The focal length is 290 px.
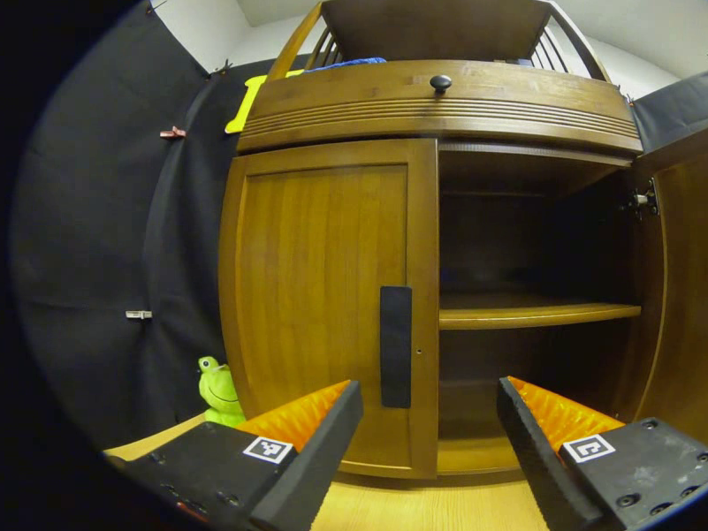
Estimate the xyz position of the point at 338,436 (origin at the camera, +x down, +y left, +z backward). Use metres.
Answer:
(0.089, 0.013, -0.109)

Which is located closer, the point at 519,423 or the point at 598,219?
the point at 519,423

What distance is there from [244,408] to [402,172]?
441mm

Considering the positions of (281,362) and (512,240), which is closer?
(281,362)

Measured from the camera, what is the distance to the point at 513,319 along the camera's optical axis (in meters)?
0.265

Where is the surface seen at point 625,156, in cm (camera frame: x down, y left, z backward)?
(-16.5, -34.6, -21.5)

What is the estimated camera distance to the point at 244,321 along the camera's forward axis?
35.4 centimetres

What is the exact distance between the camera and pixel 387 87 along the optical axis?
30.5 cm

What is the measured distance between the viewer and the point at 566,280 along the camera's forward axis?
467 millimetres

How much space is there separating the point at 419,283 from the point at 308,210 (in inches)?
6.30

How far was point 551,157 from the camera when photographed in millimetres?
263

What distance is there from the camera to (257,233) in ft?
1.138

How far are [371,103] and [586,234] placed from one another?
0.439 m

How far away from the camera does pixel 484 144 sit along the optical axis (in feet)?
0.921

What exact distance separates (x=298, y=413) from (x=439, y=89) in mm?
386

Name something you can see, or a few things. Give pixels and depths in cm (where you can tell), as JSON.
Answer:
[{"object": "green frog toy", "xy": [219, 390], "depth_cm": 47.6}, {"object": "shoe cabinet", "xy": [437, 105], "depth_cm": 28.5}, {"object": "pale wooden worktop", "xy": [429, 520]}]

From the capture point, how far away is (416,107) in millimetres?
293

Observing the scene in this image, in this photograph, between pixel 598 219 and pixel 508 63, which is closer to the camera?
pixel 598 219
